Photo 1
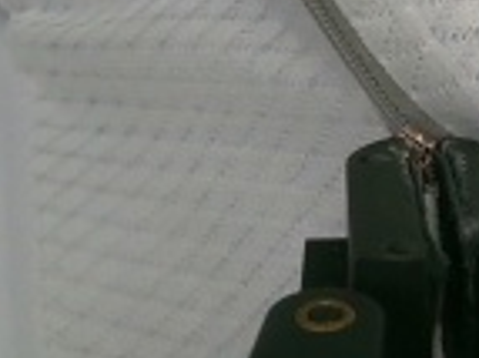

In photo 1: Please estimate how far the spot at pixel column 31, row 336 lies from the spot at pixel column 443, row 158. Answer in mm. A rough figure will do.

94 mm.

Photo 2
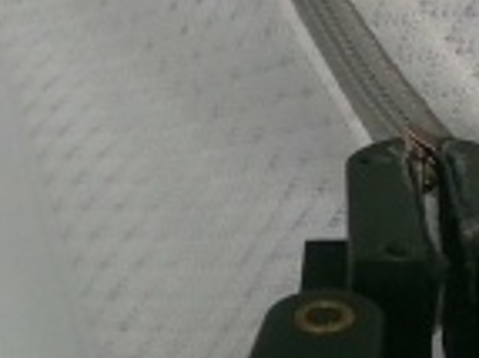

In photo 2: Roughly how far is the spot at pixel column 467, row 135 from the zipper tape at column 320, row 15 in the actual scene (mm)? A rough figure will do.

37 mm.

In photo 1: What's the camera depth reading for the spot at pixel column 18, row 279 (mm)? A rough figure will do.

158 mm.

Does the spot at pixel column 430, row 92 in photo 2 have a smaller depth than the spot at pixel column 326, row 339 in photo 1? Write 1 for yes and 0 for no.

0

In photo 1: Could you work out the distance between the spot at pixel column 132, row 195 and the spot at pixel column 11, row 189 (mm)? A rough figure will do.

36 mm.

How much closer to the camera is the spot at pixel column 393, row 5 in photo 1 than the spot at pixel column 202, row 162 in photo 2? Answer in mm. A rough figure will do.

45 mm.

